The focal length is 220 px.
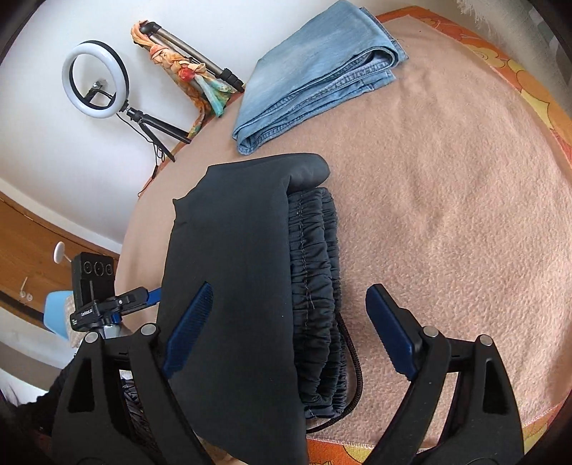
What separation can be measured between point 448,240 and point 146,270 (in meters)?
0.498

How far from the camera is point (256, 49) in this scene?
370mm

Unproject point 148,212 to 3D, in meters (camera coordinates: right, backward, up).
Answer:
(-0.391, -0.538, 0.046)

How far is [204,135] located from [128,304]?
0.389 metres

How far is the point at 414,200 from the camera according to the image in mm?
132

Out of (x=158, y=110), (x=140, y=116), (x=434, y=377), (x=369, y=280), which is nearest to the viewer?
(x=434, y=377)

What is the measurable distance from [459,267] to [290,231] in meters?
0.113

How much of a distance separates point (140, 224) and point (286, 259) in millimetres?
627

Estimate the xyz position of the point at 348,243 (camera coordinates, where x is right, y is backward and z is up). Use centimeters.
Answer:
(4.3, -15.3, -1.0)

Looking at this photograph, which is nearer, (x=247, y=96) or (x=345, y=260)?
(x=345, y=260)

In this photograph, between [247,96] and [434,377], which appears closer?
[434,377]

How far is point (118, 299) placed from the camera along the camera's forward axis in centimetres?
19.5

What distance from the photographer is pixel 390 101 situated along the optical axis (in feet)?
0.564

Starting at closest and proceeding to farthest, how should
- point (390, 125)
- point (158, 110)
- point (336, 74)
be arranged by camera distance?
point (390, 125), point (336, 74), point (158, 110)

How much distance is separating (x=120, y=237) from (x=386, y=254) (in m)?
2.006

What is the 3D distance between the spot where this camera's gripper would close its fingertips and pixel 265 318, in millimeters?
25

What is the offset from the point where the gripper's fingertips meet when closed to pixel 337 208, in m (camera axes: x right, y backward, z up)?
(0.038, -0.040, 0.052)

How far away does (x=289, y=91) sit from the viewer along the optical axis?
221 millimetres

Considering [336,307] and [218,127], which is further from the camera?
[218,127]

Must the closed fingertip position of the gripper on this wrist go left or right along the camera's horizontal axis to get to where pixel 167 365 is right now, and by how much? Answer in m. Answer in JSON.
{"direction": "left", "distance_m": 0.042}

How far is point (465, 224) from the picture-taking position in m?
0.105

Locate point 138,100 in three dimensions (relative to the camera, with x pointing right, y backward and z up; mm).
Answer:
(-433, -456, 373)

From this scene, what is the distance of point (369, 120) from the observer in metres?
0.180

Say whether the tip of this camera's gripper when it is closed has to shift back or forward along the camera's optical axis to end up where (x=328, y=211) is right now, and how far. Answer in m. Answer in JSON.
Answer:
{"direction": "forward", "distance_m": 0.025}

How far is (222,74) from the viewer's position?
1.278ft

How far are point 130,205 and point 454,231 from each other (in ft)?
4.359

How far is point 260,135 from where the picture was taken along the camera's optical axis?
262 mm
